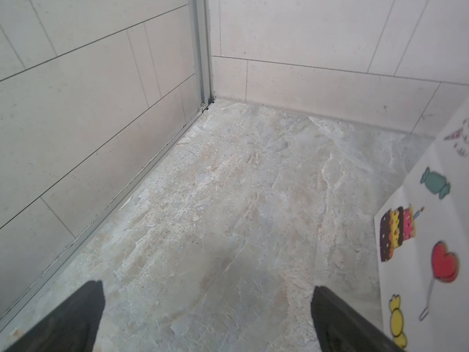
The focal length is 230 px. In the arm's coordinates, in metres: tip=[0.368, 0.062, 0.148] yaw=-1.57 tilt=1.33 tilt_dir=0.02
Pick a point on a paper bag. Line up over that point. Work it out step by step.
Paper bag: at (456, 220)
Spot straight below the gripper: below the picture
Offset right in the picture: about 0.164 m
Offset up in the picture: about 0.049 m
Picture right, in the arm's axes = (cos(yaw), sin(yaw)) = (cos(-1.57), sin(-1.57)) = (0.001, -1.000)
Picture up, in the arm's axes = (-sin(yaw), cos(yaw)) = (1.000, 0.001)
Move = offset right * picture right + offset up * picture up = 0.164 * (0.001, -1.000) + 0.049 * (1.000, 0.001) = (0.049, -0.164) m
Target = tip + move = (0.368, 0.062) + (0.049, -0.164) = (0.417, -0.102) m
Length of the move = sqrt(0.049^2 + (-0.164)^2) = 0.171 m
Lined up to begin with (within 0.02 m)? 0.171 >= 0.02, so no
